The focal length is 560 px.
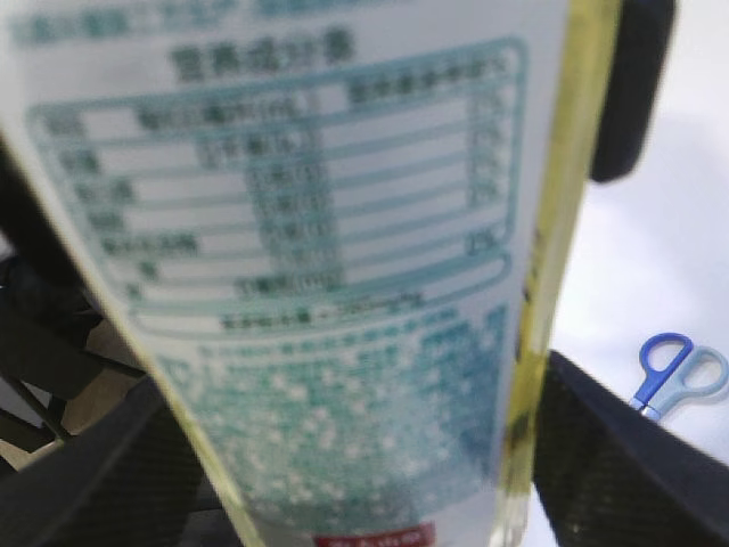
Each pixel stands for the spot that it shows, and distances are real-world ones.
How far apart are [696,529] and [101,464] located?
75 millimetres

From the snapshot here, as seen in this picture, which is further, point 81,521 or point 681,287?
point 681,287

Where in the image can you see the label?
(330, 286)

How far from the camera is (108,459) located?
0.080 m

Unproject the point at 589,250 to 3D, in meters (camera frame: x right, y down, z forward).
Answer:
(0.184, -0.002, 0.464)

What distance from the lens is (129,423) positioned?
0.294ft

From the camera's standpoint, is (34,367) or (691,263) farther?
(34,367)

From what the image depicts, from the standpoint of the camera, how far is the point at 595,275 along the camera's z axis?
1.459 feet

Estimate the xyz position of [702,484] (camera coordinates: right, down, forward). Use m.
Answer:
(0.042, 0.029, 0.071)

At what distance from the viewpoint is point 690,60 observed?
0.551 metres

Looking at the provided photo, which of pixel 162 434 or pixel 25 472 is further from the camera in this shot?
pixel 162 434

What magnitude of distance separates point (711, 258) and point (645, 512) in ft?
1.286

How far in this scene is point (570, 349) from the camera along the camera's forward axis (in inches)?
16.28

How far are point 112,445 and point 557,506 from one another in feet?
0.256

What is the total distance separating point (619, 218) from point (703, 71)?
0.188 m

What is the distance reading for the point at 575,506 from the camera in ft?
0.316

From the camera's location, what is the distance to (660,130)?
0.512m

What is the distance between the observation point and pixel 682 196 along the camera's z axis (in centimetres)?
45.2
